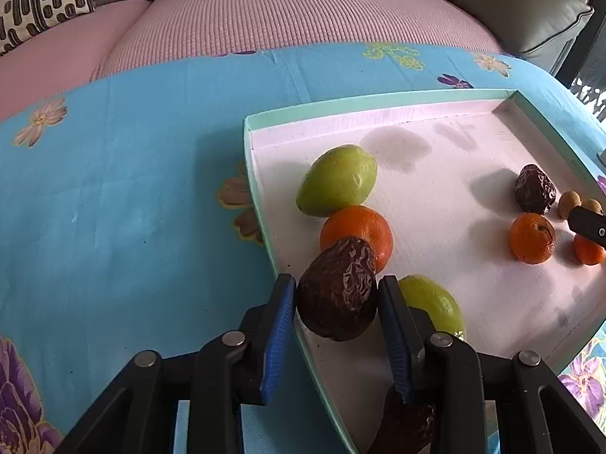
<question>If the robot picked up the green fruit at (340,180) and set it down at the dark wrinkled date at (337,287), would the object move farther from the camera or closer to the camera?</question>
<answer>closer</answer>
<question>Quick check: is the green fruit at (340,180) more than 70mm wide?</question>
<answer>no</answer>
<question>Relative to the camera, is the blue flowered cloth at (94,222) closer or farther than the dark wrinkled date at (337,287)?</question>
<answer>farther</answer>
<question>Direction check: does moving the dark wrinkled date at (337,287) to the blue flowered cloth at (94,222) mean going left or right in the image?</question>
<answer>left</answer>
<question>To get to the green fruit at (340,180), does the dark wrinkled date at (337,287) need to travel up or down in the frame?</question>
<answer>up</answer>
